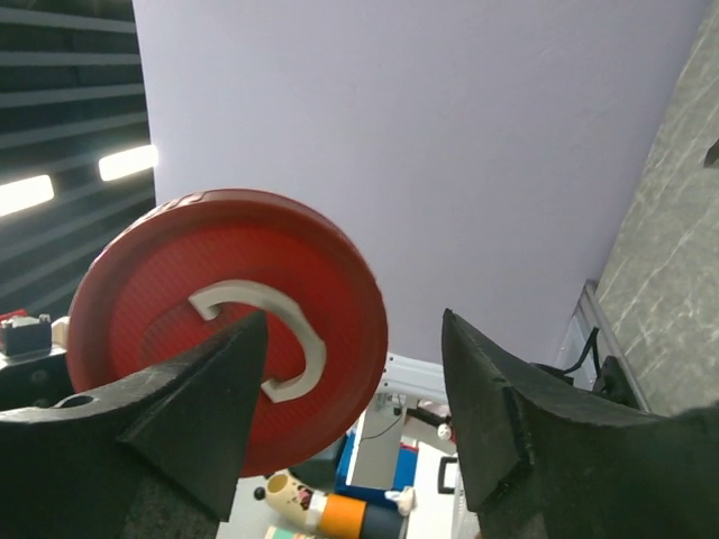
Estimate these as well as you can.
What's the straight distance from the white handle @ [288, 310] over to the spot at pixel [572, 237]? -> 69.7 centimetres
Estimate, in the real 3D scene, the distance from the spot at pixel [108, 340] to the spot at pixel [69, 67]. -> 251.3 centimetres
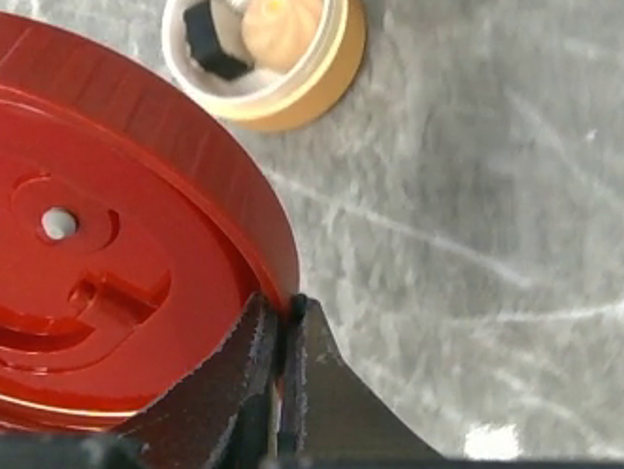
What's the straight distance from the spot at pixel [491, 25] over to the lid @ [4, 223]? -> 33.4 centimetres
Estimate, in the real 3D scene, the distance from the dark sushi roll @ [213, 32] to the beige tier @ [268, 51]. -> 3.4 centimetres
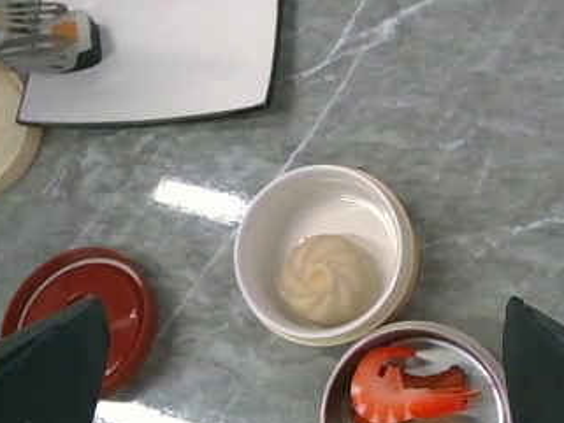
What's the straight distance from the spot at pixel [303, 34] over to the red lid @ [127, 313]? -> 24.4 centimetres
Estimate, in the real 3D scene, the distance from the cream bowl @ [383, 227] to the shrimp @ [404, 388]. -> 10.9 centimetres
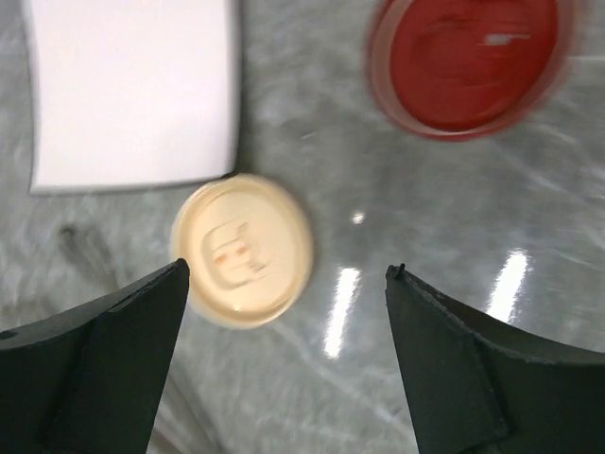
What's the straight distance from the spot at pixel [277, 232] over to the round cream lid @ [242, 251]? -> 3.5 centimetres
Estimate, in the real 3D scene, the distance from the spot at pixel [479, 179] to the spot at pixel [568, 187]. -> 5.2 centimetres
